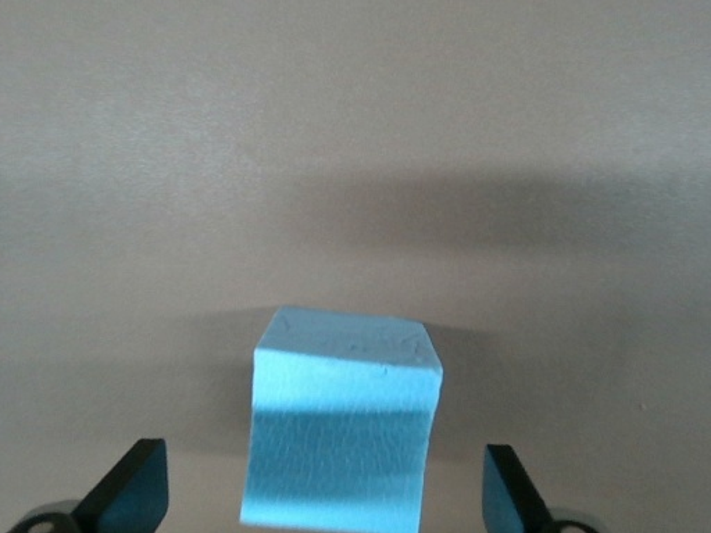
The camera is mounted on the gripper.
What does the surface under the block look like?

It is a plain, smooth, greyish-beige surface with some soft shadows on it.

Does the spot at pixel [695, 167] appear closer to the camera than the blue block @ [343, 439] in this picture? (yes/no)

No.

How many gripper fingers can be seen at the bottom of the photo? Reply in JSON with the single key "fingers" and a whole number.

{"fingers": 2}

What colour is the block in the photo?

The block is light blue.

